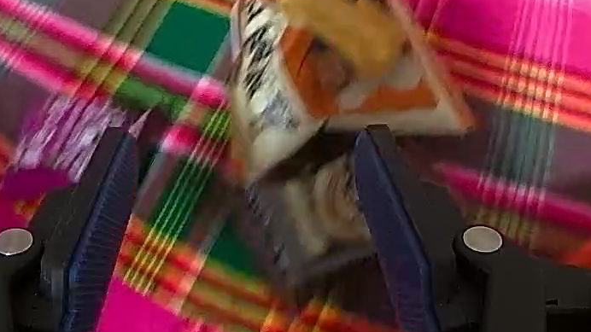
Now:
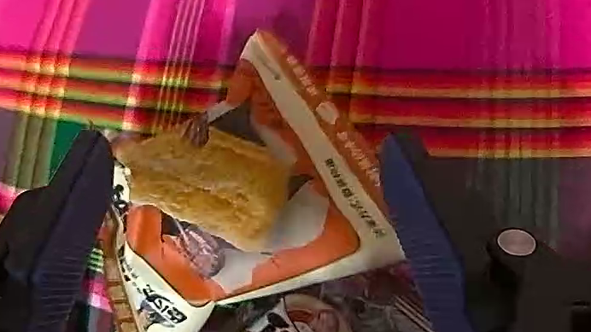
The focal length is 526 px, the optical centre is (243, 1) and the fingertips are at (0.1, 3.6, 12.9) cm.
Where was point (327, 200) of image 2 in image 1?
[421, 69]
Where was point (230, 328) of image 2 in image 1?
[320, 156]
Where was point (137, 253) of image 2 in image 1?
[283, 61]
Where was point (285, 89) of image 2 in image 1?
[397, 5]
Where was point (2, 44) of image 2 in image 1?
out of view
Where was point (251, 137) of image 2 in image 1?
[383, 10]
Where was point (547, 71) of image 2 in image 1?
[556, 67]
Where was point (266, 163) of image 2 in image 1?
[390, 28]
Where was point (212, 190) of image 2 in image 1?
[355, 30]
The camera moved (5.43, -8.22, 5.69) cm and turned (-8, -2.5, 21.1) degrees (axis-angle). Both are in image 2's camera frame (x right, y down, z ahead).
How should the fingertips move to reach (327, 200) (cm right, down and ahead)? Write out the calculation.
In image 1: (421, 69)
Lens distortion: noticeable, but triangulation still works here
Corrected for the turn = (421, 69) rotated by (8, 2.5, -21.1) degrees = (446, -77)
Shift in y = -77 − 200 = -277 px
Pixels from centre = -77 − 1 = -78 px
Depth = (focal length × move down − pixels from centre × move ahead) / shift = (526 × (-8.22) − (-78) × 5.69) / (-277) = (-4323.72 − (-443.82)) / (-277) = -3879.9 / (-277) = 14.0 cm
Right of the camera ≈ 2.4 cm
Down from the camera ≈ 5.6 cm
Offset = (right, down, depth) − fingertips = (2.4, 5.6, 14.0) − (0.1, 3.6, 12.9) = (2.3, 2.0, 1.1) cm
If I closed now, would that point be between the fingertips? no
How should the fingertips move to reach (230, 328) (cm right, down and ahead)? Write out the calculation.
In image 1: (320, 156)
Lens distortion: too large to triangulate
Depth by eye ≈ 13.8 cm
Right of the camera ≈ -0.4 cm
Down from the camera ≈ 10.0 cm
Offset = (right, down, depth) − fingertips = (-0.4, 10.0, 13.8) − (0.1, 3.6, 12.9) = (-0.5, 6.4, 0.9) cm
If I closed now, would that point be between the fingertips? no
